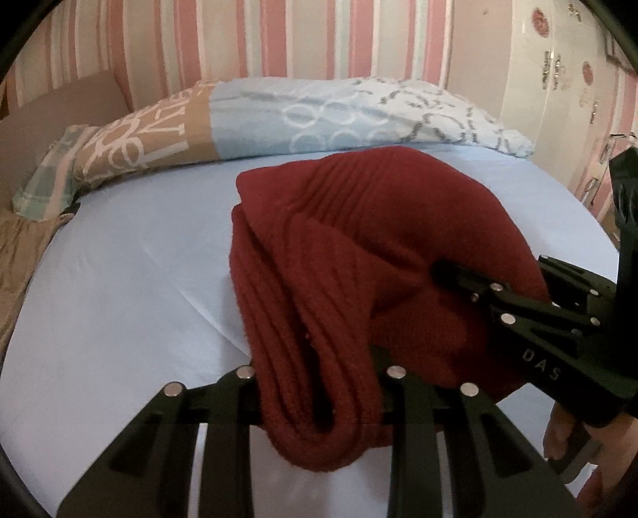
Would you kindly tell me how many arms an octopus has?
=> An octopus has eight arms.
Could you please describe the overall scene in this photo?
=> Black gripper jaws are holding a dark red knitted item over a bed covered with a light blue sheet. Behind it are a long patterned pillow or folded bedding, striped pink and cream walls, and pale cabinet doors. A person's hand is partly visible at the right edge.
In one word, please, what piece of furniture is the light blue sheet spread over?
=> Bed
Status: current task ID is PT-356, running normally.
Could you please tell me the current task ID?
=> The current task ID is PT-356.
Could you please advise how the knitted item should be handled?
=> Hold it gently and avoid pulling hard, so the knit does not stretch or snag.
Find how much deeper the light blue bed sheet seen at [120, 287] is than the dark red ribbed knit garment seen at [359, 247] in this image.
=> 17.6 centimetres.
